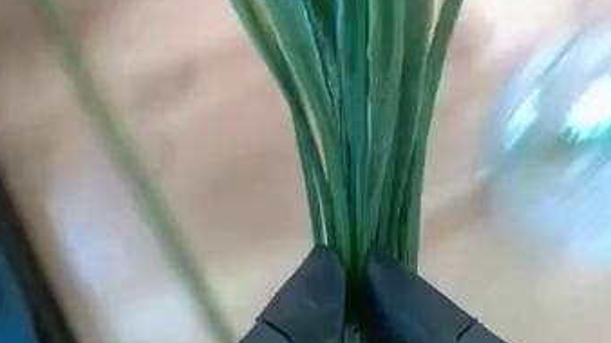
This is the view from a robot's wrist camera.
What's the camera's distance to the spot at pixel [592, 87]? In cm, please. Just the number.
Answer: 22.9
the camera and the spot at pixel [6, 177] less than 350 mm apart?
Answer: Yes
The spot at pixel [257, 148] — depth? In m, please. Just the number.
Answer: 0.219
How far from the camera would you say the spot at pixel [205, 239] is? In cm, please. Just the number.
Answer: 21.7
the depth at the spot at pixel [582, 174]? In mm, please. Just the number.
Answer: 229
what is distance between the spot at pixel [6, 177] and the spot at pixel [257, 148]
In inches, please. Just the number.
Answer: 3.6
